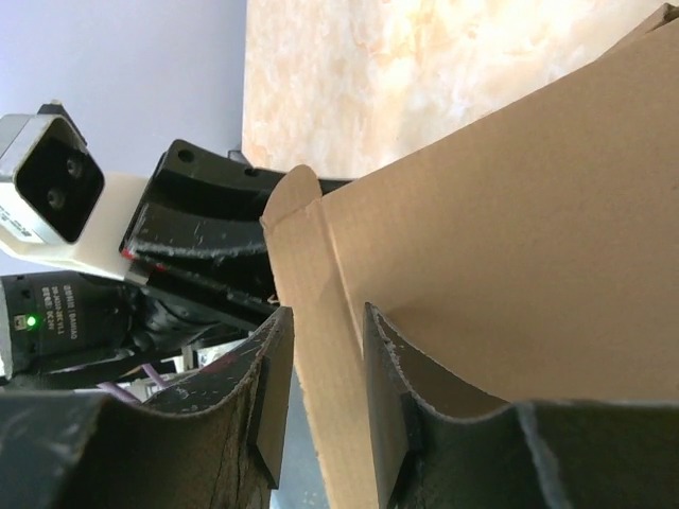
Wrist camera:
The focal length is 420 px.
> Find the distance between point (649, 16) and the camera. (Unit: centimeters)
14.7
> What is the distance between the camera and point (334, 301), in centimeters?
16.9
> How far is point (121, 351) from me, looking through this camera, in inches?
9.7
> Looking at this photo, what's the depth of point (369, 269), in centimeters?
16.2
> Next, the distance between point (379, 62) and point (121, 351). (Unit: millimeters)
256
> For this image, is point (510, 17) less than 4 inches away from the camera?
no
